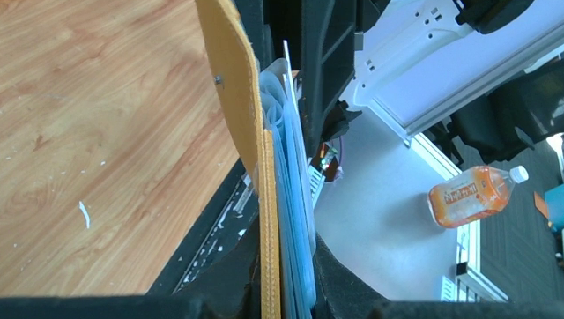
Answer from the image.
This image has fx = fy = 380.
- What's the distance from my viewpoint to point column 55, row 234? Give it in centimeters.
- 41.4 cm
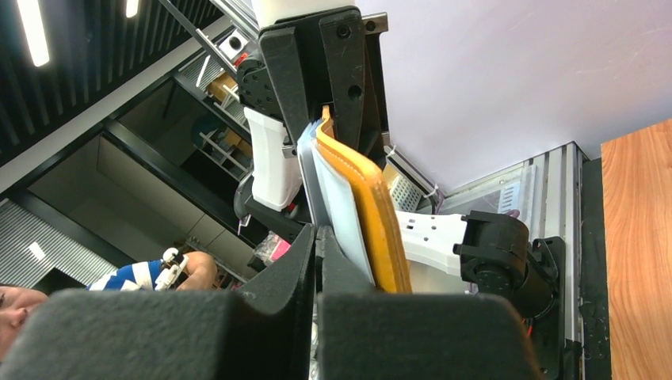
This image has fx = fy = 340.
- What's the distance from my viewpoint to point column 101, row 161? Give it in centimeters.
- 400.9 cm
